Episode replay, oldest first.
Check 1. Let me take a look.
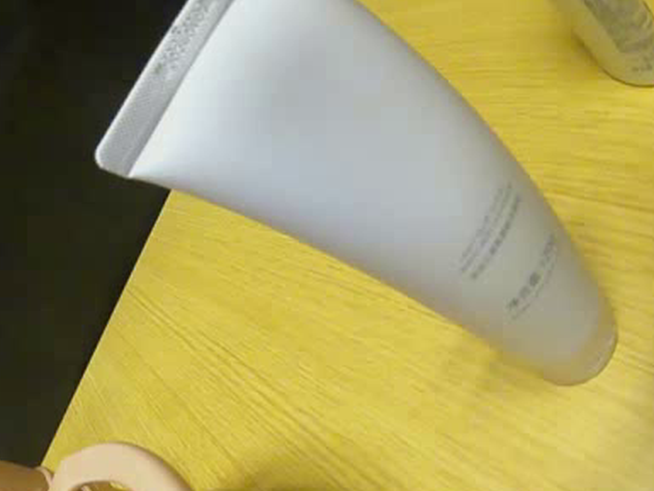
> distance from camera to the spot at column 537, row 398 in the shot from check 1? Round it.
Approximately 8 in.
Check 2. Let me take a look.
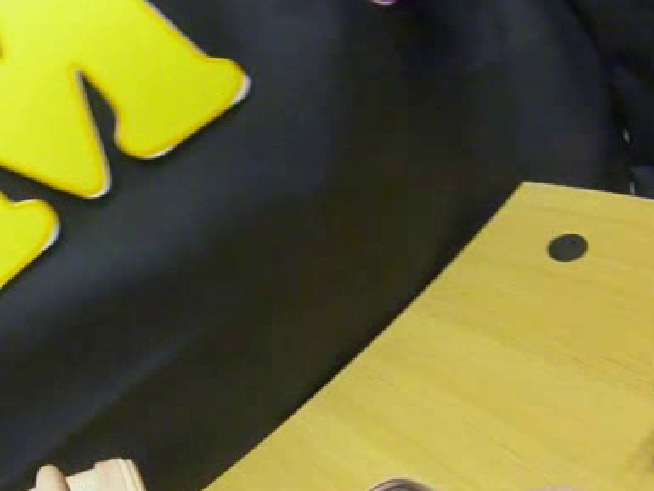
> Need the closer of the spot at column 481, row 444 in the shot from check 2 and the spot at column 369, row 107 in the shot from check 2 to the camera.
That would be the spot at column 481, row 444 in the shot from check 2.
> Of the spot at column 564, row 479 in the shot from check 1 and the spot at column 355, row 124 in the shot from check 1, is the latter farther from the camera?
no
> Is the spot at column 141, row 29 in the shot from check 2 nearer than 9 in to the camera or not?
no
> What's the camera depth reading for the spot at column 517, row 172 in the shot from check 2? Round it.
Depth: 31 in.
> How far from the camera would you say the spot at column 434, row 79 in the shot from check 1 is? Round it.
Around 4 in.
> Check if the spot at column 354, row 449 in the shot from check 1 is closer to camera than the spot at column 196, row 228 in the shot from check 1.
yes
